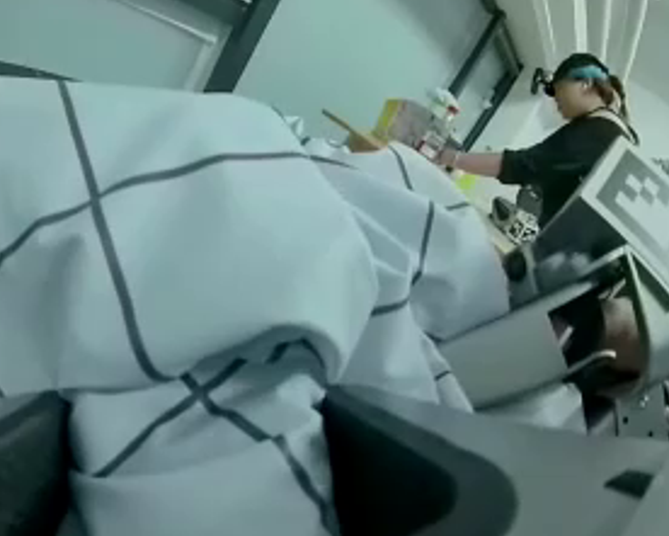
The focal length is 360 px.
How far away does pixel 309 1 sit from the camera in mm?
1145

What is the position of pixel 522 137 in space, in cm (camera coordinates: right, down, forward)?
(157.7, -98.5, 295.6)

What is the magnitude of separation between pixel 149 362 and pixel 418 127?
1.24 meters

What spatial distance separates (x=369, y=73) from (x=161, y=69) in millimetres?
1066

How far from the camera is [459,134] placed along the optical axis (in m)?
3.00

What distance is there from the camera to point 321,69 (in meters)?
1.44

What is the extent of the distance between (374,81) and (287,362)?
6.250ft

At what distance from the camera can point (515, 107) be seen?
2.94m

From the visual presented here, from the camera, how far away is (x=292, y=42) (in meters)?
1.23

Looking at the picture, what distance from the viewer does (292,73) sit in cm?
134.6

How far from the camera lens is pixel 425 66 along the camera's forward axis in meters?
1.97

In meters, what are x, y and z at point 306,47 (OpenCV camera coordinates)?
(-0.060, -0.853, 1.297)

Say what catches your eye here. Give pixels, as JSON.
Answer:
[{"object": "tablecloth", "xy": [173, 248]}]

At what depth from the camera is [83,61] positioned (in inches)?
29.91
